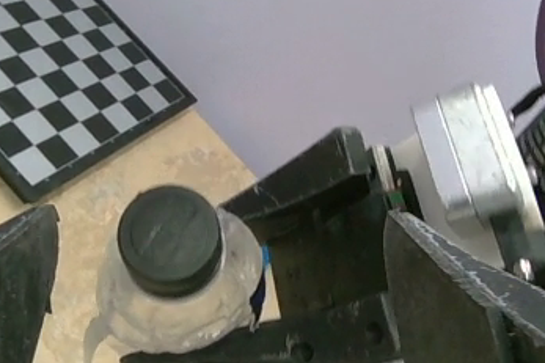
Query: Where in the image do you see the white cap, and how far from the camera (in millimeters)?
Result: There isn't a white cap in this view.
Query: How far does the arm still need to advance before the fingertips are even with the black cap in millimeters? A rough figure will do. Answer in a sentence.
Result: The forward offset of the black cap from the gripper's fingertips along the gripper's pointing direction is 10 mm.
